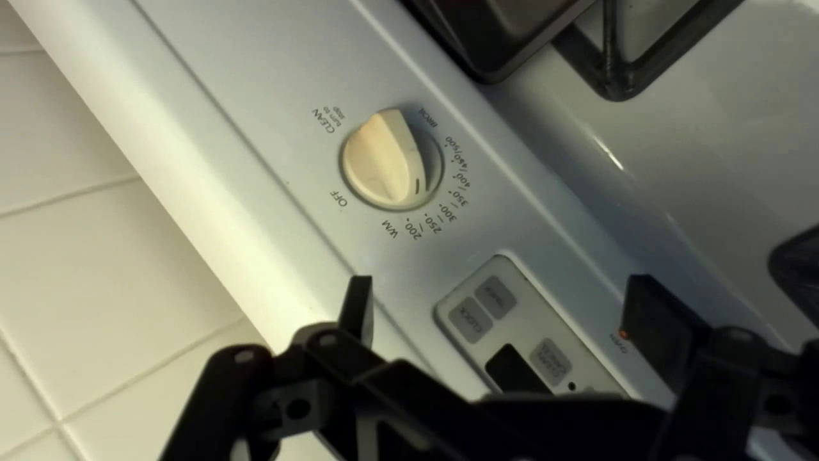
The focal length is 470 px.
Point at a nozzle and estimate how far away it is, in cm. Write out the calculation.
Position in the image: (381, 159)
Edges: (355, 130), (428, 200)
Apparent size = √((428 - 355)² + (200 - 130)²) = 101 px
Real size ≈ 5.1 cm
Distance from the camera = focal length × real size / apparent size = 470 × 5.1 / 101 = 23.7 cm
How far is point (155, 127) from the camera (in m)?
0.226
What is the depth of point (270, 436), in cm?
11.1
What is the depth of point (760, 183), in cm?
30.9
